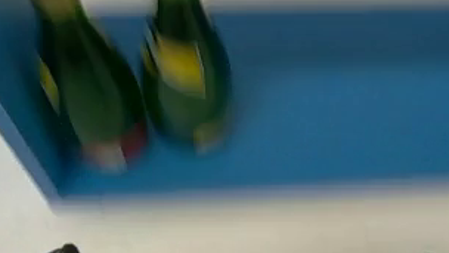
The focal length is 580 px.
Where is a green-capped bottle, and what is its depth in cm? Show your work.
Position in the image: (87, 82)
Edges: (43, 88), (115, 46)
Size in the image = sqrt((115 - 43)**2 + (88 - 46)**2) = 83 px
Actual size ~ 5.5 cm
Distance from the camera = focal length * actual size / size in the image = 580 * 5.5 / 83 = 38.4 cm
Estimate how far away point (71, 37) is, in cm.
35.4
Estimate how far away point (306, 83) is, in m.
0.51
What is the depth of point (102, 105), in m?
0.40
